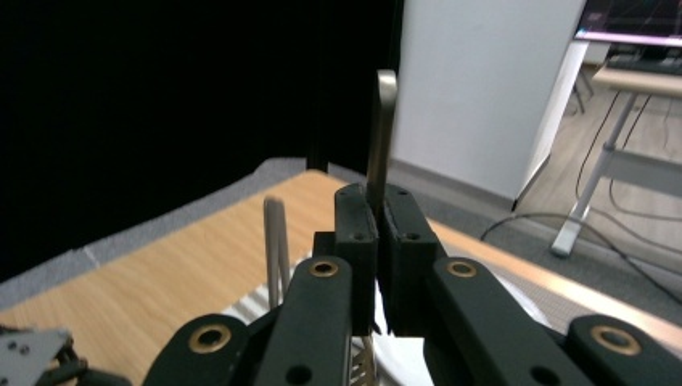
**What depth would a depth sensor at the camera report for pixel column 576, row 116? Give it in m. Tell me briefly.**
Estimated at 3.31 m.

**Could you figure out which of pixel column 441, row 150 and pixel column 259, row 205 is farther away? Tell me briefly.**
Probably pixel column 441, row 150.

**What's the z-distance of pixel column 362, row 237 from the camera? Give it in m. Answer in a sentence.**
The depth is 0.08 m.

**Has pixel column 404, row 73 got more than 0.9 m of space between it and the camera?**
Yes

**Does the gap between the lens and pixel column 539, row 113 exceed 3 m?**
No

